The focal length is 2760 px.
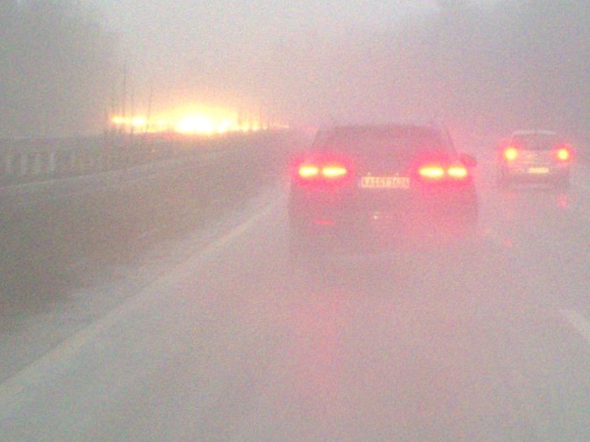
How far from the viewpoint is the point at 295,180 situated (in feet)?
83.9

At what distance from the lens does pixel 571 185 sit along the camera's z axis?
64.4 metres

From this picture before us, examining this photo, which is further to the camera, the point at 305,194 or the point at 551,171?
the point at 551,171

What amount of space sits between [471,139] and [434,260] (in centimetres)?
117

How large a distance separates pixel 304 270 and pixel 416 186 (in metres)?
1.30

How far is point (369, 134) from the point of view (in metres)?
25.6

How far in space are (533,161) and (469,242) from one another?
128 ft

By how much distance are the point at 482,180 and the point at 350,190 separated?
1232 mm

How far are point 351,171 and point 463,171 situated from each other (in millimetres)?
1051

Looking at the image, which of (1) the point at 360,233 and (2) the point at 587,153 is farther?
(2) the point at 587,153

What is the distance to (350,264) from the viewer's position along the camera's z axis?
25724mm

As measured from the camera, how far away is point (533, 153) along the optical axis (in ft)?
211

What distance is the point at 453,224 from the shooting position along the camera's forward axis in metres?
25.7

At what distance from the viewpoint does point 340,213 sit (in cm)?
2571

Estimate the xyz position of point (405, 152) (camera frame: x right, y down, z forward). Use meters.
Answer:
(1.03, -0.63, 25.66)

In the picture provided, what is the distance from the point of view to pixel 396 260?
25.7m

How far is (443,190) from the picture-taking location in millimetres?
25709

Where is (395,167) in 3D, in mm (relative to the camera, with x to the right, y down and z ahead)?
(935, -498, 25656)

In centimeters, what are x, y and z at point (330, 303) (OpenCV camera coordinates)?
(33, 76, 2573)

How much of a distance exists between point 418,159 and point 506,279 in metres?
1.39
